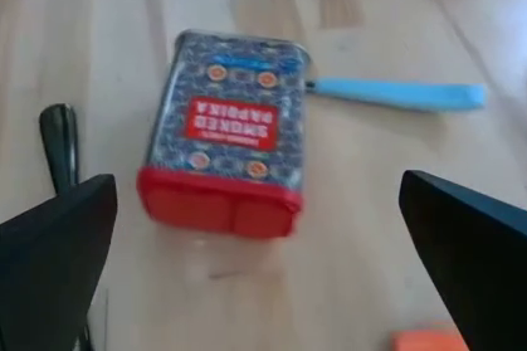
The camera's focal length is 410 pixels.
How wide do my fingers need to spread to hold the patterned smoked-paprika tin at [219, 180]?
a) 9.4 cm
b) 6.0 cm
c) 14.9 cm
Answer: b)
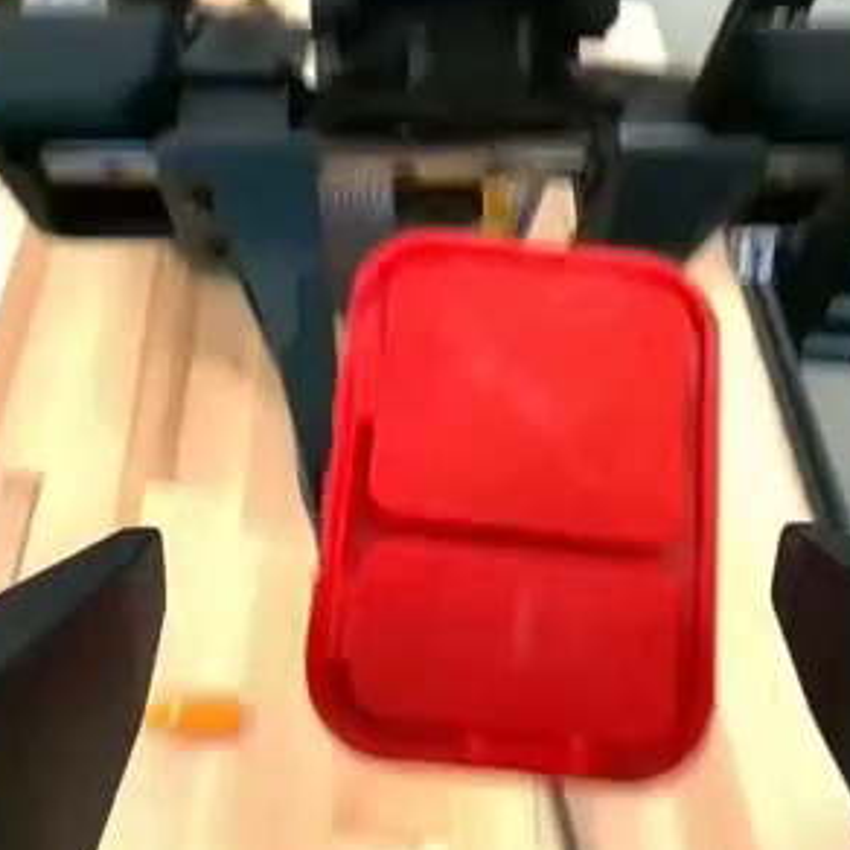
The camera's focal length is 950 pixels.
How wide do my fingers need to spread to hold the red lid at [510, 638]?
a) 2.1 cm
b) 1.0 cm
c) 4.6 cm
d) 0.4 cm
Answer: c)
